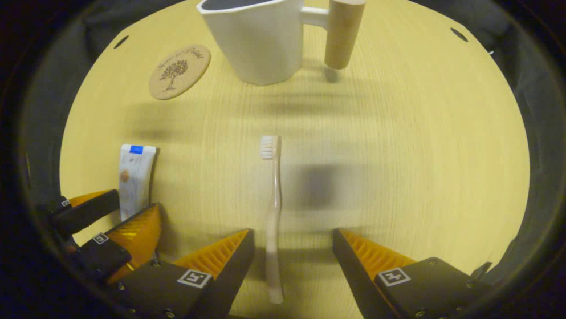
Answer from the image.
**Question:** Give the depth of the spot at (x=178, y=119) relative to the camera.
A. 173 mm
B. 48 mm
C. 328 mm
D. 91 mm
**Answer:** A

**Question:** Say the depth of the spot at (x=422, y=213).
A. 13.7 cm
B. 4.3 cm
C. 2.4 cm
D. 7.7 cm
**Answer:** A

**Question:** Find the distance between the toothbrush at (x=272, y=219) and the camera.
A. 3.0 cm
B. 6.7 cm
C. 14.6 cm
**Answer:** C

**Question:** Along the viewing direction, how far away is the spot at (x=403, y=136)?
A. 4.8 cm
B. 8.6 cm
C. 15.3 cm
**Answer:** C

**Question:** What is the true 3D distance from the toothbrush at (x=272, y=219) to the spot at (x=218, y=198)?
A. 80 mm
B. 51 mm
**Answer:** B

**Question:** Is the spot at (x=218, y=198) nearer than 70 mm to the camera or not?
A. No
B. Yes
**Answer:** A

